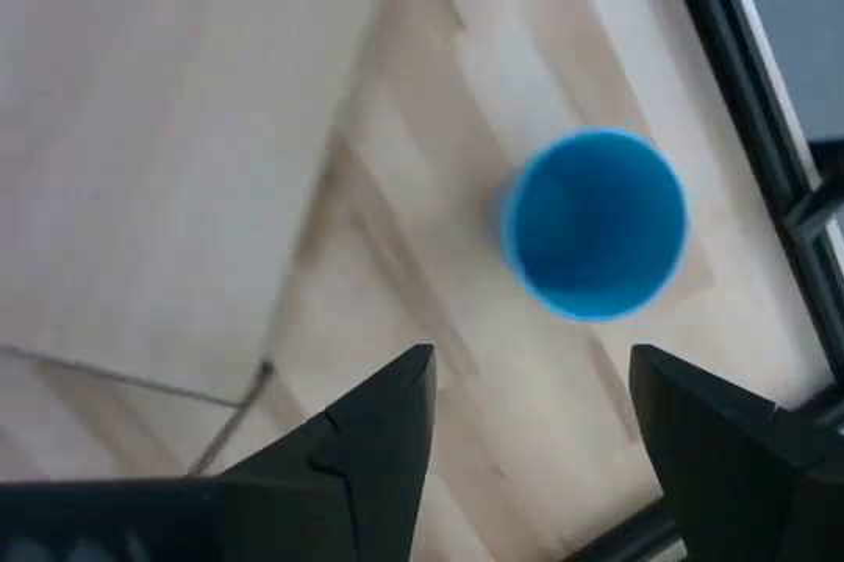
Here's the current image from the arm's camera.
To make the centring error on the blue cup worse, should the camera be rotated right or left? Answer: Left.
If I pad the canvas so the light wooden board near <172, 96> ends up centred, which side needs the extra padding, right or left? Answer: Left.
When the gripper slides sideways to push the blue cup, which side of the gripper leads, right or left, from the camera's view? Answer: Right.
